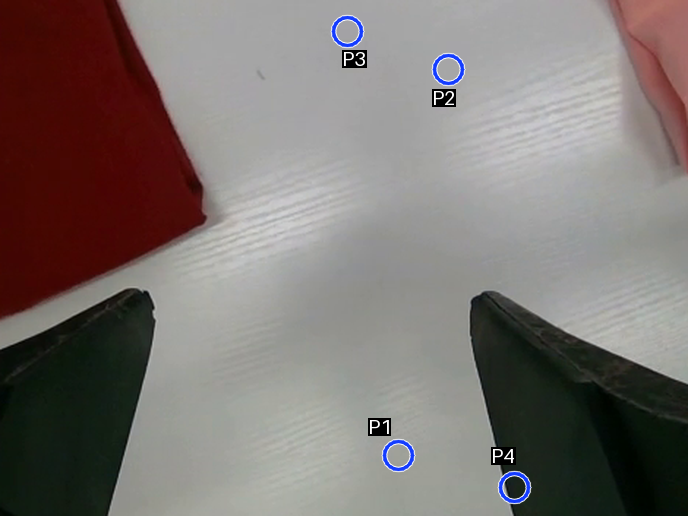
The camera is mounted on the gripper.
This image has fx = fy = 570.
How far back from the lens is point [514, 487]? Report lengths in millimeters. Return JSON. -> {"answer_mm": 119}
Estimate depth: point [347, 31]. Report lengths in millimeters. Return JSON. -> {"answer_mm": 332}
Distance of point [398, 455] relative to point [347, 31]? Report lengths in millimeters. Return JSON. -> {"answer_mm": 252}
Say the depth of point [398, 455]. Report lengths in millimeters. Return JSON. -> {"answer_mm": 343}
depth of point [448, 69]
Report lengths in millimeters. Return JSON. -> {"answer_mm": 333}
